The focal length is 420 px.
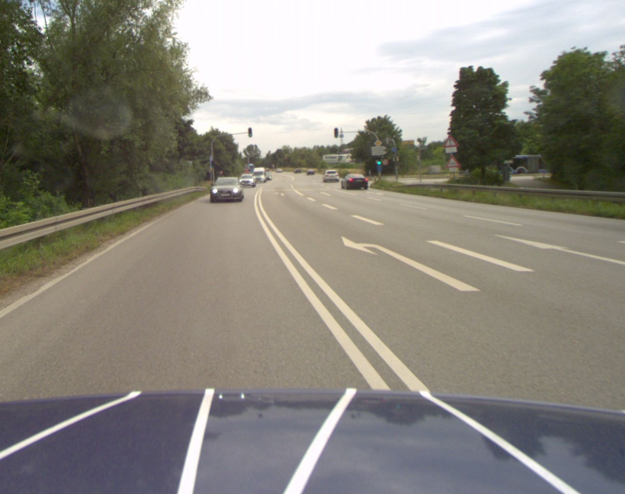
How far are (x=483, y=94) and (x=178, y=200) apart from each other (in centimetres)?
3062

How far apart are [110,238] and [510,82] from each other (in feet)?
139

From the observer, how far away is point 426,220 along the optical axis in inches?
624

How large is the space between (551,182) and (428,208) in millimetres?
31860

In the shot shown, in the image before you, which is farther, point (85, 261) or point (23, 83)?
point (23, 83)

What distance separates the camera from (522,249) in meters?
10.3

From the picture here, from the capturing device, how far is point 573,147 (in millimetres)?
42419

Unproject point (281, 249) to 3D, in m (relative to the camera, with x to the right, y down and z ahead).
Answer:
(-0.79, 0.05, 9.55)

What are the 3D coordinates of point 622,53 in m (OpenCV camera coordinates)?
(19.03, -12.56, 30.67)

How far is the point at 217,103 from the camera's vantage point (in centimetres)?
2652

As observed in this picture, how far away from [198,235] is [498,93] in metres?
37.2

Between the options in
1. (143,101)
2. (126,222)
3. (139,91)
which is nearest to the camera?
(126,222)

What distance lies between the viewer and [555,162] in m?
47.2

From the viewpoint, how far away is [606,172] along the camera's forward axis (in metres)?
33.7

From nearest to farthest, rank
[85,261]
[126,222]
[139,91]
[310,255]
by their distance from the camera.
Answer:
[85,261] → [310,255] → [126,222] → [139,91]

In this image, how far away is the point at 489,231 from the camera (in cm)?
1314

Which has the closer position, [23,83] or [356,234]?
[356,234]

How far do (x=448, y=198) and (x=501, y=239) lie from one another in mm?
15345

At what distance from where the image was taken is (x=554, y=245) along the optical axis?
1084 cm

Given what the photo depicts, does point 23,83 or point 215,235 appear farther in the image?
point 23,83

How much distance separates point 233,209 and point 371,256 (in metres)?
12.1

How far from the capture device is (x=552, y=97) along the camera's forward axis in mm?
35949

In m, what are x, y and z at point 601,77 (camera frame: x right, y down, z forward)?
(21.71, -13.50, 37.42)
